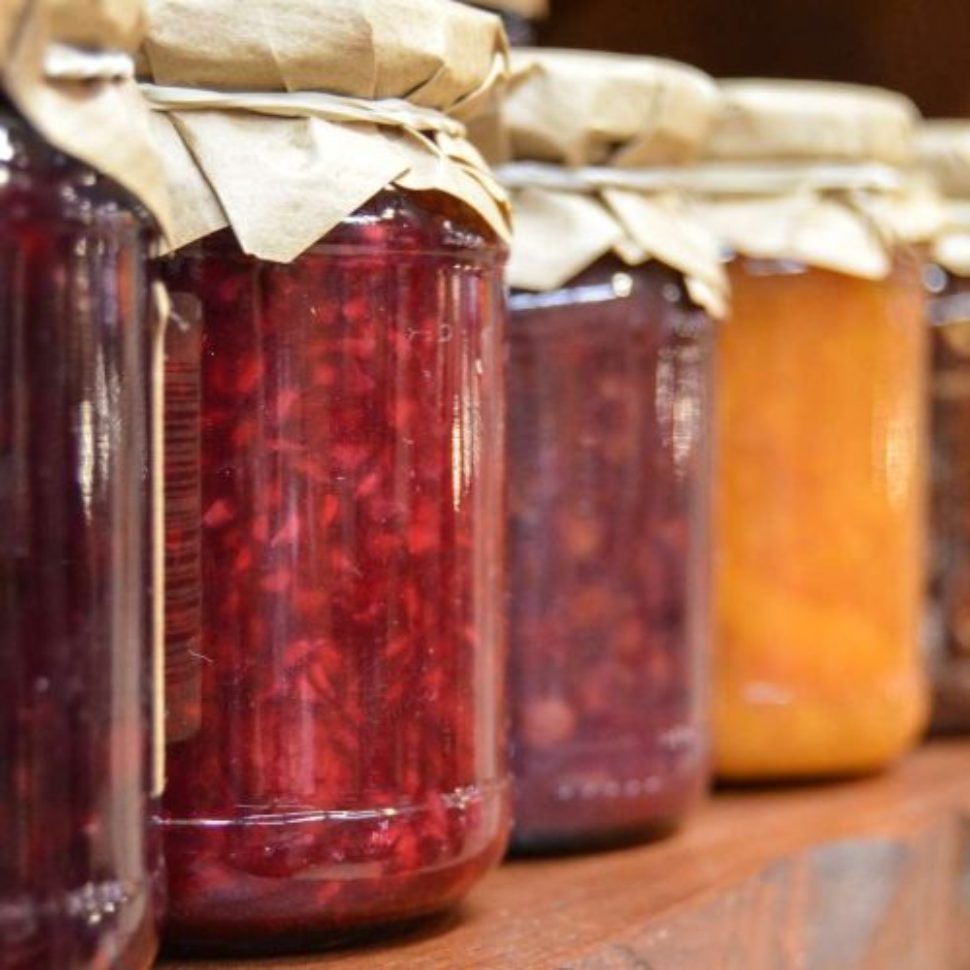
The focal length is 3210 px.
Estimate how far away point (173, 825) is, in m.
0.423
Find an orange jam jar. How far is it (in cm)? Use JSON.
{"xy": [813, 437], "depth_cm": 57.3}
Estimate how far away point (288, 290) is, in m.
0.424
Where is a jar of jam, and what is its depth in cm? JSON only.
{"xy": [606, 452], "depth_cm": 50.6}
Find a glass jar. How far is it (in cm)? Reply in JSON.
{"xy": [338, 581], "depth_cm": 42.7}
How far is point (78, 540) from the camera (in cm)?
38.1
